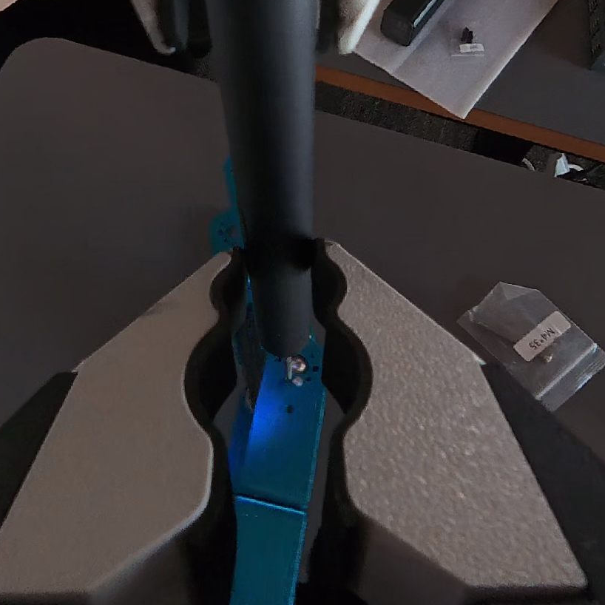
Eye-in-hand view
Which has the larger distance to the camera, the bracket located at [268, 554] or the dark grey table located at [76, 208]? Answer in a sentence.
It would be the dark grey table.
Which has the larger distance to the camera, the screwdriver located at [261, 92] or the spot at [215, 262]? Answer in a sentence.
It would be the spot at [215, 262].
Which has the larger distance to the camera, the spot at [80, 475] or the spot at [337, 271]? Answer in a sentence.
It would be the spot at [337, 271].
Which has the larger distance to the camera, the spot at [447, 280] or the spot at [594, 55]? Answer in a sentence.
It would be the spot at [594, 55].
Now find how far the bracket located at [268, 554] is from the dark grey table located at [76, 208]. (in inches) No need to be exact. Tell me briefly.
Roughly 9 inches in a straight line.
